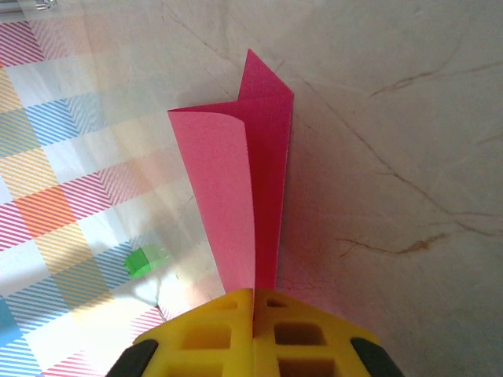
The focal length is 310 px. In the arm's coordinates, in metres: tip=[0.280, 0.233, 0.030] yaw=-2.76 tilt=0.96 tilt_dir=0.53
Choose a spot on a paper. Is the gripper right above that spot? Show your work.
Paper: pixel (233, 143)
Going straight down, the gripper lands at: (303, 274)
Offset right in the image: about -0.024 m
Offset up in the image: about 0.041 m
Image right, in the arm's axes = (cos(yaw), sin(yaw)) = (cos(-2.76), sin(-2.76)) = (-0.928, -0.372)
Image up, in the arm's axes = (-sin(yaw), cos(yaw)) = (0.372, -0.928)
Move = offset right * image right + offset up * image up = -0.024 * (-0.928, -0.372) + 0.041 * (0.372, -0.928) = (0.038, -0.029) m
Goal = tip + move = (0.280, 0.233) + (0.038, -0.029) = (0.318, 0.204) m
Distance to move = sqrt(0.038^2 + (-0.029)^2) = 0.048 m
Lined up (within 0.02 m)? 0.048 >= 0.02, so no
